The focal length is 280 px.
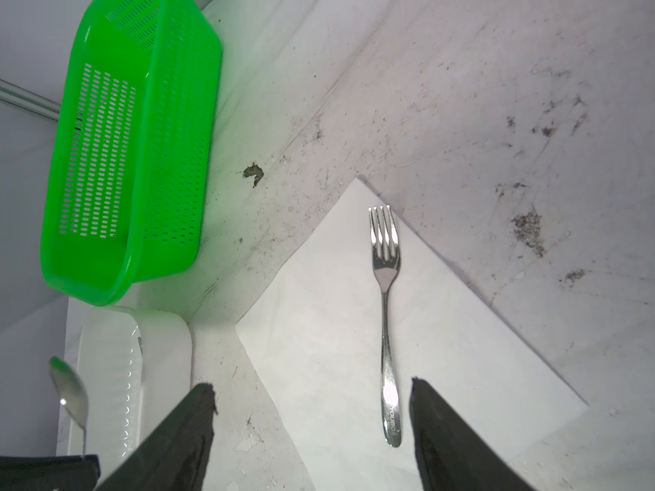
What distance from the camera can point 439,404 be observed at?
8.2cm

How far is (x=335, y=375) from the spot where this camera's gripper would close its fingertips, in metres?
0.152

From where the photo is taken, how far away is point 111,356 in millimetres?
365

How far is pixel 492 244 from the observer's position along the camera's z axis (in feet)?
0.639

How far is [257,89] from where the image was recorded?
31.9 cm

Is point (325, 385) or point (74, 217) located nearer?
point (325, 385)

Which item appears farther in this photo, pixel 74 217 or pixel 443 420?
pixel 74 217

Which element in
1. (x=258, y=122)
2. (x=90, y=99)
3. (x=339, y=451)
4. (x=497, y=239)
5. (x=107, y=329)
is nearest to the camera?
(x=497, y=239)

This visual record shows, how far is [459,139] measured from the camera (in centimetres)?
21.1

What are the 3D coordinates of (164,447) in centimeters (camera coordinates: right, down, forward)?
(-3.9, 4.5, 6.5)

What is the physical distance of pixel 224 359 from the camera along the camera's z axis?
302 mm

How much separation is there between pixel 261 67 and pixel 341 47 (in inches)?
4.19

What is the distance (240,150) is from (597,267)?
12.75 inches

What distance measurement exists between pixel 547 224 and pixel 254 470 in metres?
0.312

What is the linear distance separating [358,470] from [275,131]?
303 millimetres

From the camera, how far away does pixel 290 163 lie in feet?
0.933

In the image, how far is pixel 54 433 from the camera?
20.96 inches

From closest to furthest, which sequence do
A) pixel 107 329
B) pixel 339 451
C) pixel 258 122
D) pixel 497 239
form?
pixel 497 239
pixel 339 451
pixel 258 122
pixel 107 329

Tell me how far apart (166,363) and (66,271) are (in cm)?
21.7

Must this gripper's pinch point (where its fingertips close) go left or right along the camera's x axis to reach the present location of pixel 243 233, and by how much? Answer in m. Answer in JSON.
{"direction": "left", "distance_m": 0.088}

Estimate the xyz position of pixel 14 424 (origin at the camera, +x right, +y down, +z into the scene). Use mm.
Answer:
(-596, 318, 488)

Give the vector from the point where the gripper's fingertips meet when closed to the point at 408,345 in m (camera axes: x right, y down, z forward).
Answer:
(0.068, 0.021, 0.117)

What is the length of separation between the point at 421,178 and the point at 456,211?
0.036 meters

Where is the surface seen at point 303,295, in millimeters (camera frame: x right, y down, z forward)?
(-23, 43, 258)

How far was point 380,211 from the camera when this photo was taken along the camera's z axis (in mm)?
232

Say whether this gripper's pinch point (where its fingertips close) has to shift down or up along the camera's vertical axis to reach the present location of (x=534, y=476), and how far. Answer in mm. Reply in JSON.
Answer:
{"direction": "down", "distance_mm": 79}
